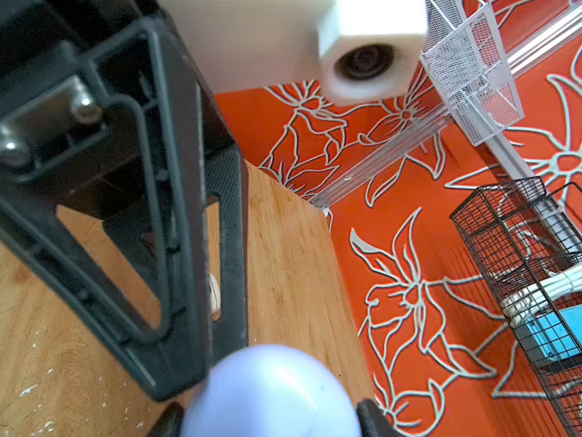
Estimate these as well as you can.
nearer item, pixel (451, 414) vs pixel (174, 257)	Pixel (174, 257)
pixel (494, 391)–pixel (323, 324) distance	29.0 cm
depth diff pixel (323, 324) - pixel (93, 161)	51.1 cm
